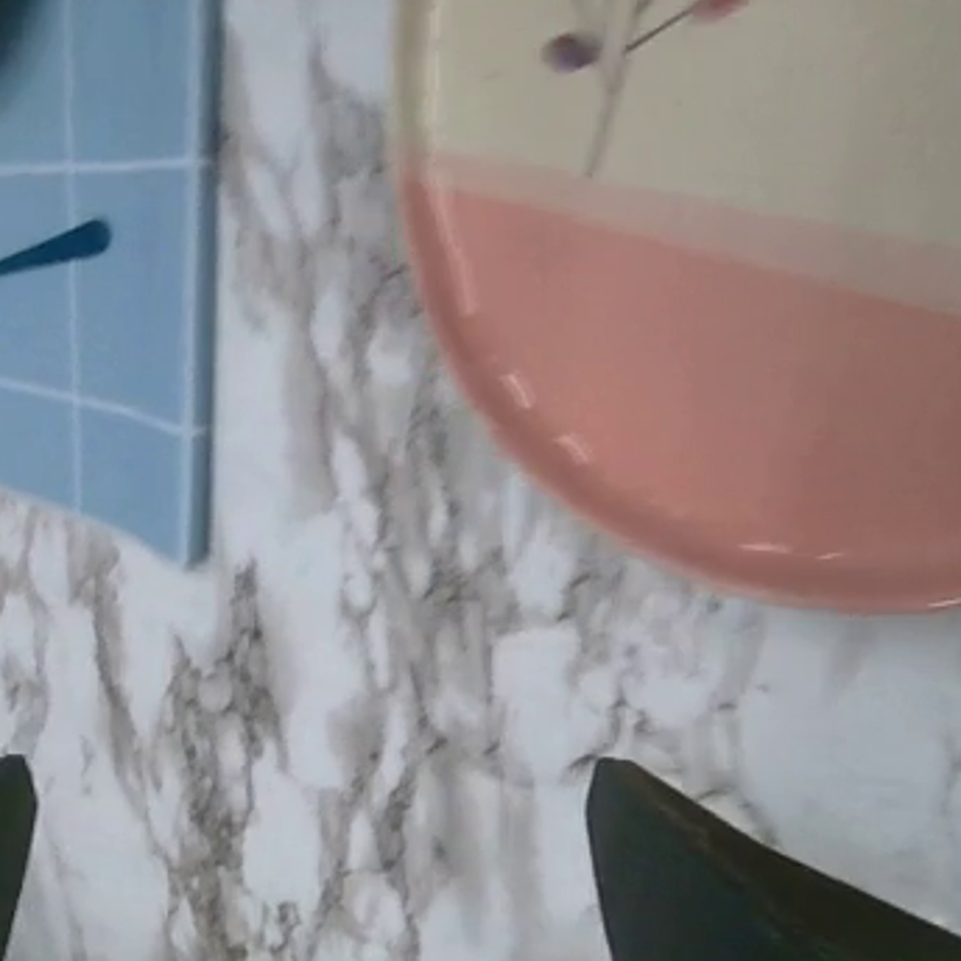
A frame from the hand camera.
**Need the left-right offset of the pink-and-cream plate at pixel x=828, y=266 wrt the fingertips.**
Right 9.4cm.

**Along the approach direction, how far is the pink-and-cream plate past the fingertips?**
Approx. 10.0cm.

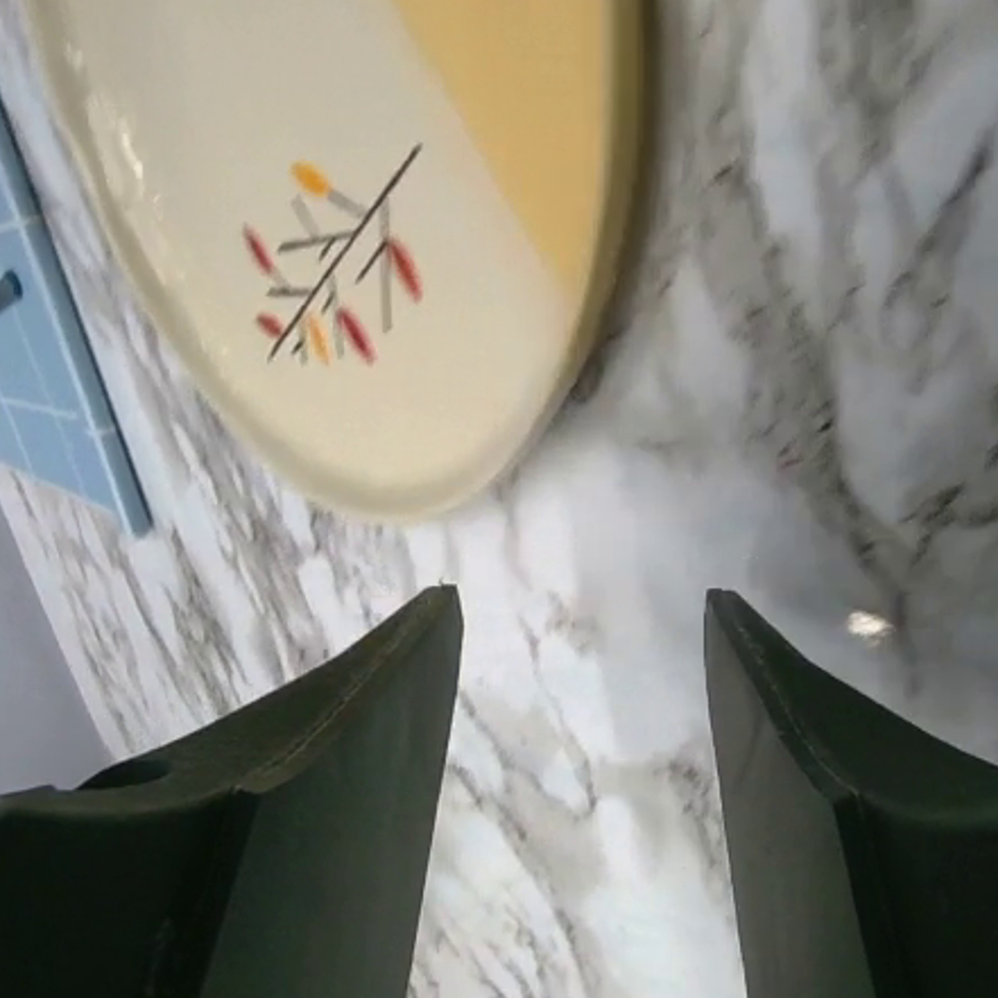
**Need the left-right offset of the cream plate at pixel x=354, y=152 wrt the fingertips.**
Left 4.7cm.

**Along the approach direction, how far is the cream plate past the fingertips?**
Approx. 8.5cm.

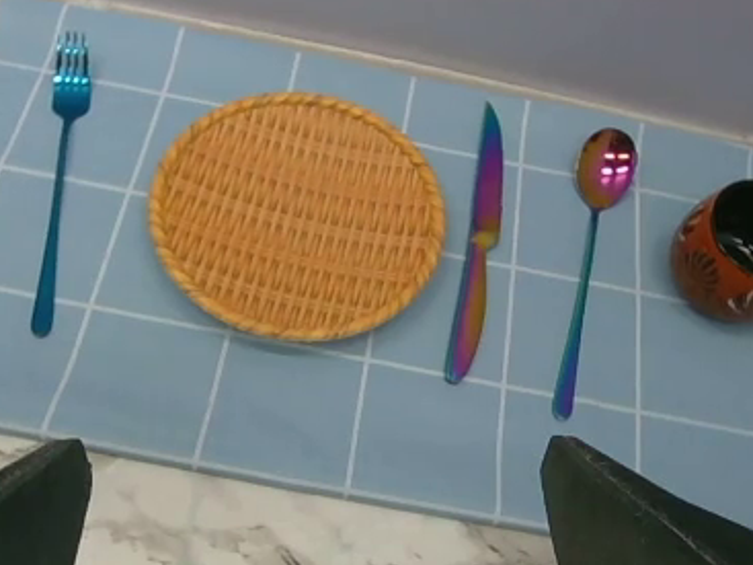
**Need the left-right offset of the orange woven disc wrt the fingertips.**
Left 2.2cm.

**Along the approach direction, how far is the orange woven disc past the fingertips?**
Approx. 30.0cm.

